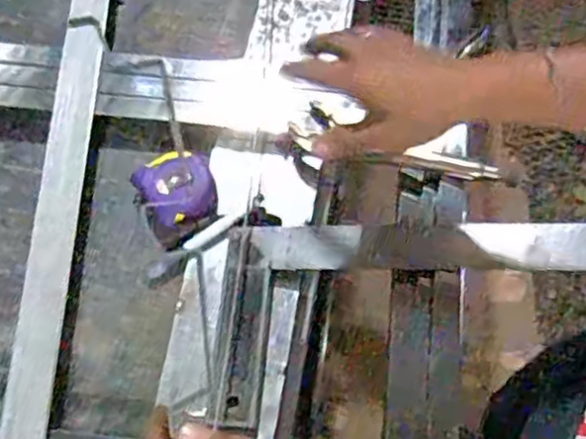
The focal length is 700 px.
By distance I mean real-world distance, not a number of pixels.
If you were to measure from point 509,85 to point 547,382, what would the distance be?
0.254m

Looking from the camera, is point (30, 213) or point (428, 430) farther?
point (30, 213)

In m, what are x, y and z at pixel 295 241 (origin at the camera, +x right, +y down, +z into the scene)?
(0.002, 0.021, 0.658)

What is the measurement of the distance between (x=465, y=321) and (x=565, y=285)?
88mm

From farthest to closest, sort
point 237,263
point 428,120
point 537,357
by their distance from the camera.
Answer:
point 237,263 > point 537,357 > point 428,120

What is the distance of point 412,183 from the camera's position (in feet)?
2.194

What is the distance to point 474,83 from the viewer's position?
49.3 centimetres

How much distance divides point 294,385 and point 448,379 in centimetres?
13.5

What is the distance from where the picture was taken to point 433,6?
766 millimetres

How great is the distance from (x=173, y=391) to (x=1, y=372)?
164 mm

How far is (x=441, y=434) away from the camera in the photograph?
588mm

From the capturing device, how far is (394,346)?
0.624 meters

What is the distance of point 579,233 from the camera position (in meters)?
0.607

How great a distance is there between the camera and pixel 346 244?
2.138 feet

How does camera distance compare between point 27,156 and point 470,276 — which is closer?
point 470,276

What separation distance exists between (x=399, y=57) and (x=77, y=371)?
394 millimetres

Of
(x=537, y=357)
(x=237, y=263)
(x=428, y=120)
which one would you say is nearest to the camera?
(x=428, y=120)

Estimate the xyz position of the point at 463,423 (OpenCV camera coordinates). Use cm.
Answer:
(14.3, 17.1, 58.9)

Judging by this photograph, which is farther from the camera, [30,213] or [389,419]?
[30,213]

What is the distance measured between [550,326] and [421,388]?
120mm

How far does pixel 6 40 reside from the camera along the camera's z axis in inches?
31.23

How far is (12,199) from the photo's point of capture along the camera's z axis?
70.7cm

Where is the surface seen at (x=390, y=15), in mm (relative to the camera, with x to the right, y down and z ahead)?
(109, -230, 789)
